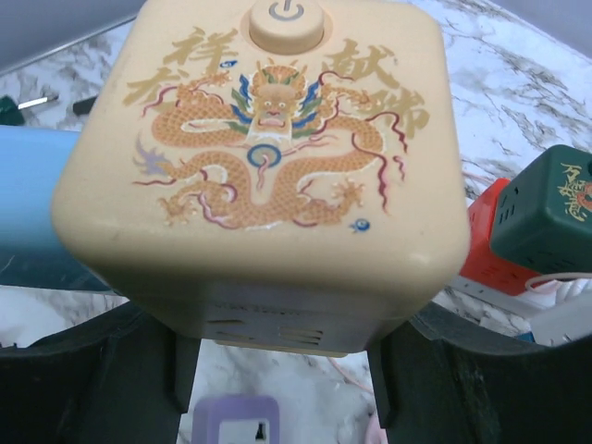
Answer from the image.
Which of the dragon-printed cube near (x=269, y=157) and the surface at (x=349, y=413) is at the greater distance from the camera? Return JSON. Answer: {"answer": "surface at (x=349, y=413)"}
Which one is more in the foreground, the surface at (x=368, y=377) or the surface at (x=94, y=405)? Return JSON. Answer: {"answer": "surface at (x=94, y=405)"}
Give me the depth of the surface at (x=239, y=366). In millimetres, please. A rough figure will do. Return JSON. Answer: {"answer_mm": 281}
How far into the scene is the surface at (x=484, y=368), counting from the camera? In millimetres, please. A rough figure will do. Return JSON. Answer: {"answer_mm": 51}
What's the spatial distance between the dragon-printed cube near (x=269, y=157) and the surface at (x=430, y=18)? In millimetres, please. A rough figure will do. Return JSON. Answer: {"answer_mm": 43}
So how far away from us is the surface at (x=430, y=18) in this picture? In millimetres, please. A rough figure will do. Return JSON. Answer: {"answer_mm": 64}
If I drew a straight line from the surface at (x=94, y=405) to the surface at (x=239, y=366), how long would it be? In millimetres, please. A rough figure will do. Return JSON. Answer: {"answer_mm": 231}
